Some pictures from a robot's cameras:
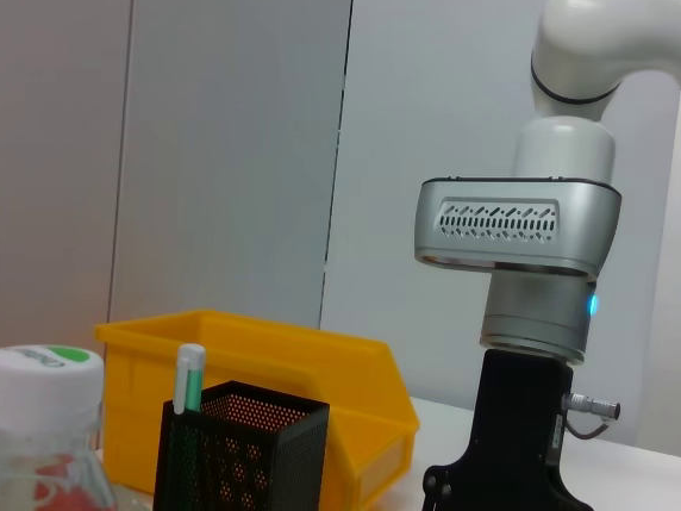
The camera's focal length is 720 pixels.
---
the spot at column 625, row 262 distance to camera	84.1 cm
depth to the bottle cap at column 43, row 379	18.7 cm
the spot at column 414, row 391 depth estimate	92.8 cm
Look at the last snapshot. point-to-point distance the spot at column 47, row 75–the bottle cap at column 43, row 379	39.9 cm
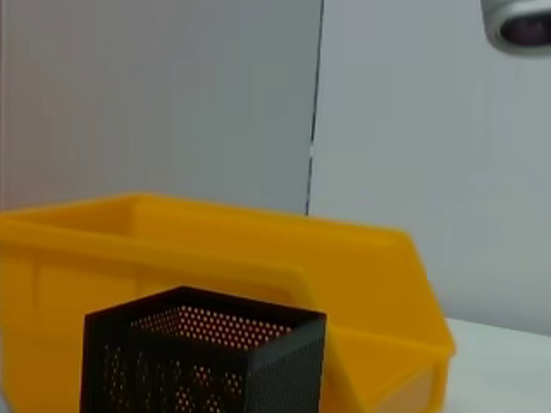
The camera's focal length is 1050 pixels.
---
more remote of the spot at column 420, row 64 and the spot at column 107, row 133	The spot at column 420, row 64
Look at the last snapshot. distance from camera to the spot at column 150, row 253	49.0 cm
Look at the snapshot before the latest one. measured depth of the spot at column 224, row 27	70.8 cm
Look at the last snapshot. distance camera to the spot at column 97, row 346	39.3 cm
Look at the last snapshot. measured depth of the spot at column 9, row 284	53.6 cm
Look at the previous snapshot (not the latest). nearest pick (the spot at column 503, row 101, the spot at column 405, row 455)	The spot at column 405, row 455
